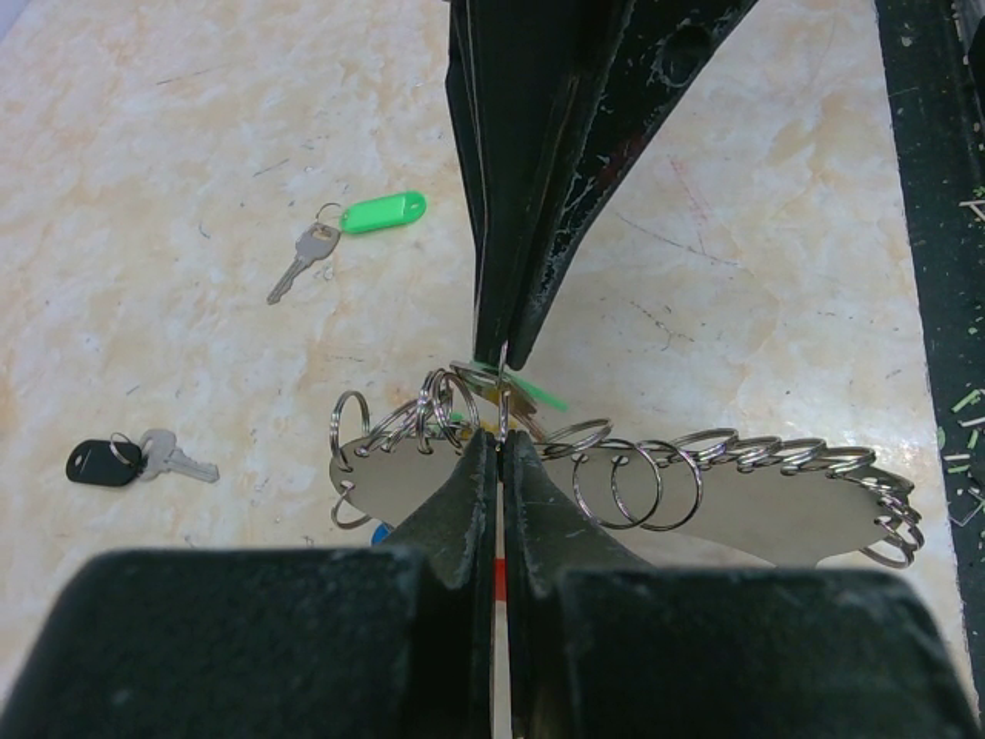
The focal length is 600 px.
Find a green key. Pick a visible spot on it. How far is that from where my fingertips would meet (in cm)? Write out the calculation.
Where the fingertips would meet: at (504, 448), depth ≈ 14.9 cm
Green key: at (402, 208), depth ≈ 31.4 cm
Ahead = object depth - fingertip depth = 31.4 - 14.9 = 16.5 cm
Right of the fingertips ≈ -5.2 cm
Down from the fingertips ≈ -10.4 cm
Straight-line distance = sqrt(ahead^2 + right^2 + down^2) = sqrt(16.5^2 + (-5.2)^2 + (-10.4)^2) = 20.2 cm
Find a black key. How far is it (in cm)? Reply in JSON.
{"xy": [94, 465], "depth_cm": 29.0}
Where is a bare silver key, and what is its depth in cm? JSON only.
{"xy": [319, 239], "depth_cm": 32.6}
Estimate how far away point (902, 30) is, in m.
0.307
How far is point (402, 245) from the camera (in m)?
0.309
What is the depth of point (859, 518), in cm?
14.5
